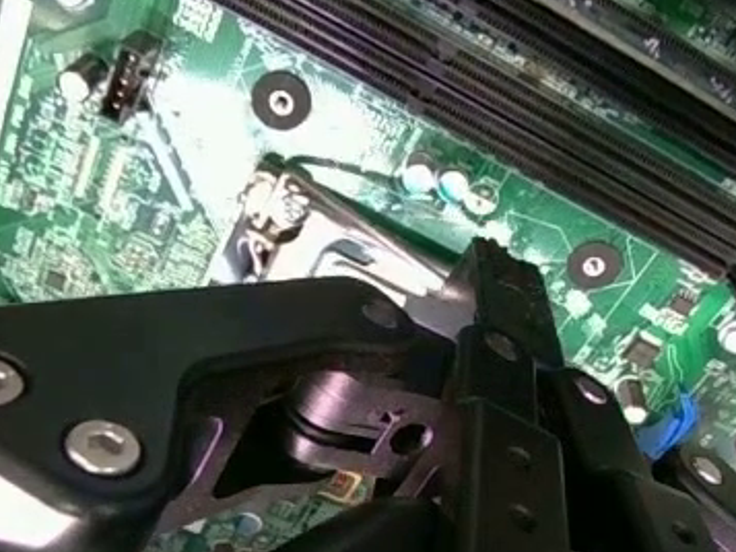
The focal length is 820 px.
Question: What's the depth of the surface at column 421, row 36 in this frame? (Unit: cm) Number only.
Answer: 15.6

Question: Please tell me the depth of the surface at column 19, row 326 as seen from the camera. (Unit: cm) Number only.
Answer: 8.2

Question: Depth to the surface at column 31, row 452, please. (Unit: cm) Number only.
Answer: 6.9

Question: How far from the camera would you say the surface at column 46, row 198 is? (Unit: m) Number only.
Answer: 0.187

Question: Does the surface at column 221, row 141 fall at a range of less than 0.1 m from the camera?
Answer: no

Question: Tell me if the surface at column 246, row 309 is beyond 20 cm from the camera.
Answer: no

